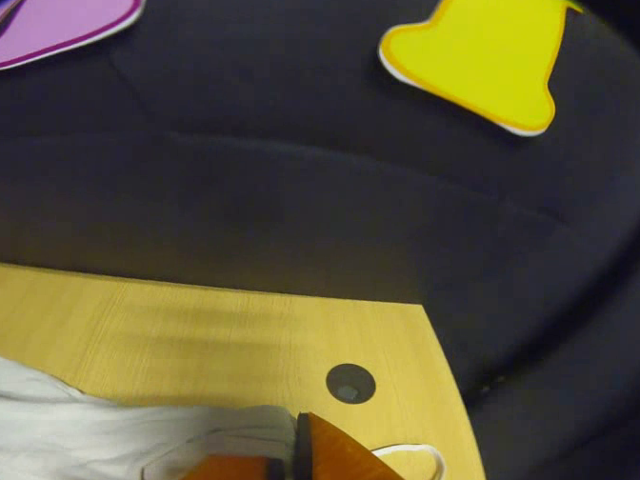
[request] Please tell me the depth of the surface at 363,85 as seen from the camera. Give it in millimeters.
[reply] 188
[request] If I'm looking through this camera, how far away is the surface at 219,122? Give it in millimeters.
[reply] 198
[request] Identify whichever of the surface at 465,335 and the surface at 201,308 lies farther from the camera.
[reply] surface at 465,335
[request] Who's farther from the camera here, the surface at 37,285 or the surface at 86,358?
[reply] surface at 37,285
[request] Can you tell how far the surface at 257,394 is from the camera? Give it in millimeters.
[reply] 250
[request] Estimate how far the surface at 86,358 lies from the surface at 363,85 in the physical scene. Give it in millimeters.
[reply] 372
